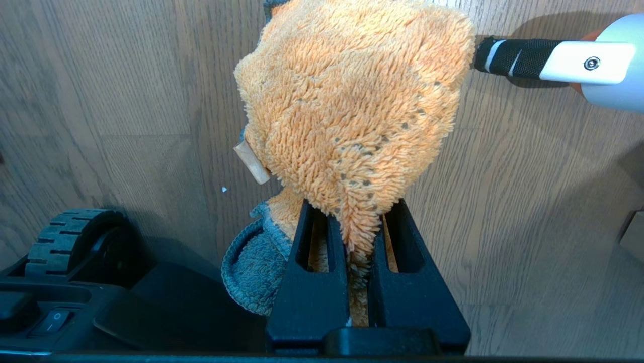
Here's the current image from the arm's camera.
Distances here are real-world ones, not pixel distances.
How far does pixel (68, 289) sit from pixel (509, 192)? 54.8cm.
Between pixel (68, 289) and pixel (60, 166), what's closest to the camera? Pixel (68, 289).
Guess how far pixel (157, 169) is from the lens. 44.8cm.
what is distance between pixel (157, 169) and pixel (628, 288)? 75.1cm.
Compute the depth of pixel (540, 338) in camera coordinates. 57.2cm.
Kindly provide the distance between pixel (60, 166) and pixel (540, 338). 82.5cm.
